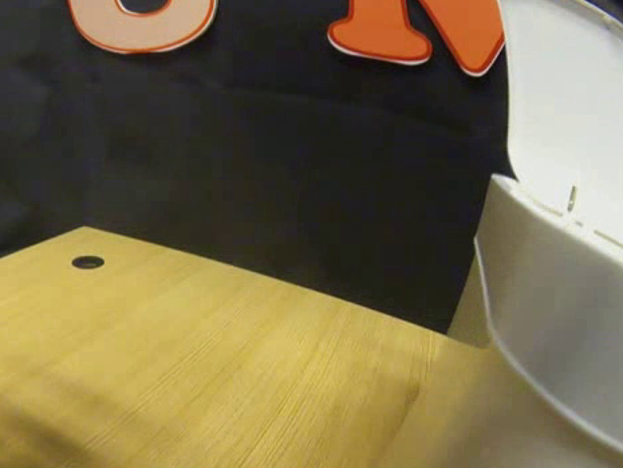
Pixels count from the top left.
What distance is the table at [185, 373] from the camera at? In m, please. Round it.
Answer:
0.33 m
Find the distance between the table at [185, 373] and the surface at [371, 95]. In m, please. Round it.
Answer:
0.42 m
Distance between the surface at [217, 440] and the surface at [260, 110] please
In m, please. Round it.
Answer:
0.44 m
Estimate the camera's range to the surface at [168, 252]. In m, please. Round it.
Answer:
0.58 m
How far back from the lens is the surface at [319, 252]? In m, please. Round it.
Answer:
0.60 m
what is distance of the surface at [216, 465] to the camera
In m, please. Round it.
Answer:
0.24 m
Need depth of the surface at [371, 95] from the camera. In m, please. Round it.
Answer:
0.51 m
